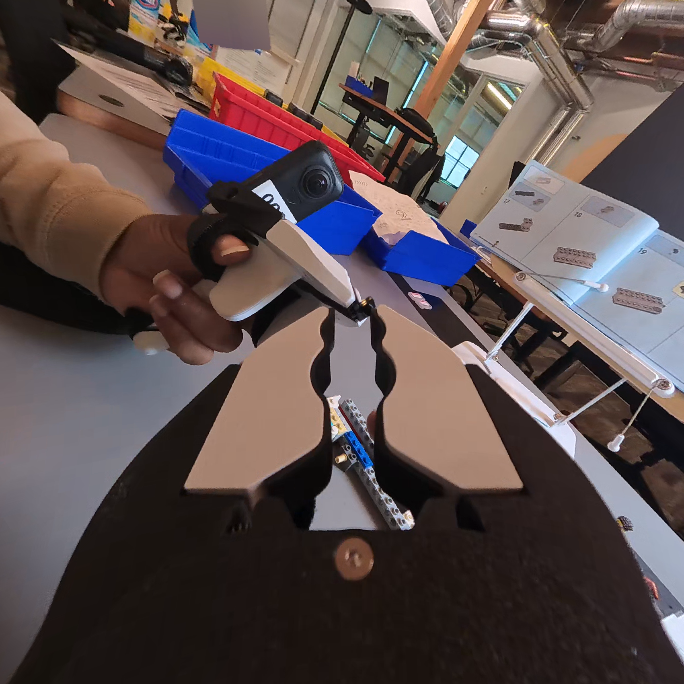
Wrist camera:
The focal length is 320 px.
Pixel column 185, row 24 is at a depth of 133.6 cm.
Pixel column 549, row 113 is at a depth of 439.1 cm.
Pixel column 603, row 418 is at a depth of 289.4 cm.
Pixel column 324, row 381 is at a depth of 10.5 cm.
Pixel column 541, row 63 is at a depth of 363.7 cm.
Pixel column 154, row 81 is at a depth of 83.4 cm.
